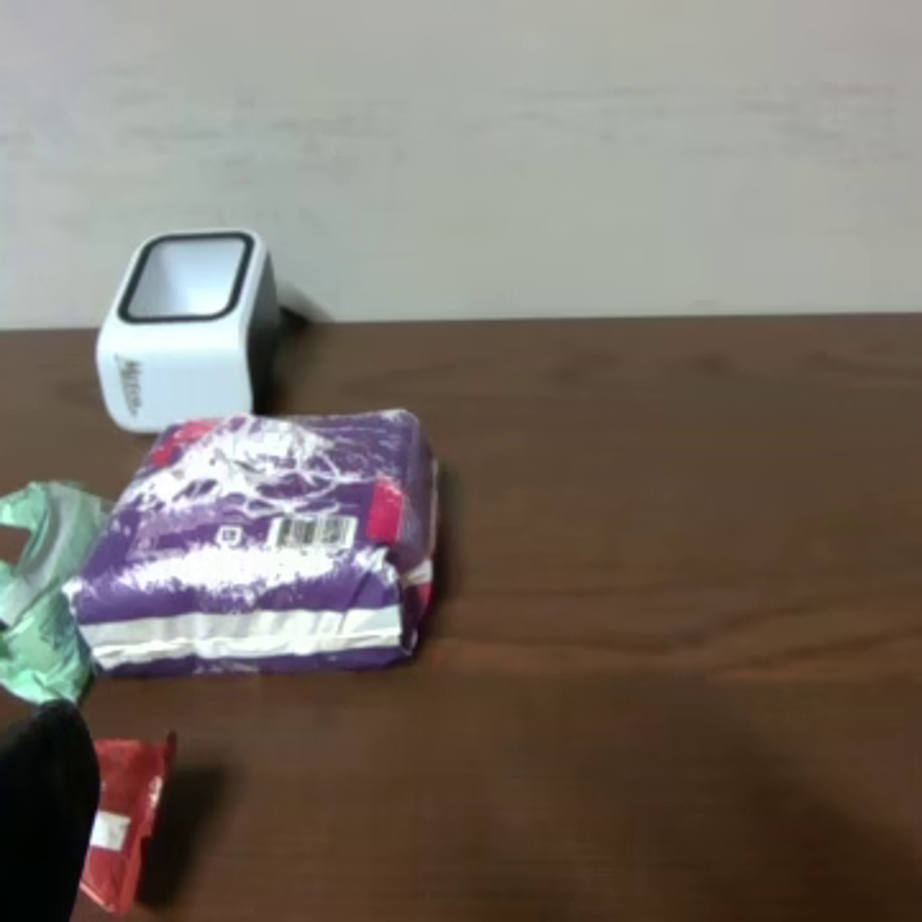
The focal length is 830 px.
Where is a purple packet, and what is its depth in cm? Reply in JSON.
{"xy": [257, 567], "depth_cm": 30.1}
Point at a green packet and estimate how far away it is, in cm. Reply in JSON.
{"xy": [1, 600], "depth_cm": 30.5}
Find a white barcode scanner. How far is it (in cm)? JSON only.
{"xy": [188, 331], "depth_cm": 47.0}
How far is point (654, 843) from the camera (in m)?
0.260
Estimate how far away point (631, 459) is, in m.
0.449
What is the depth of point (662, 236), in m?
0.578
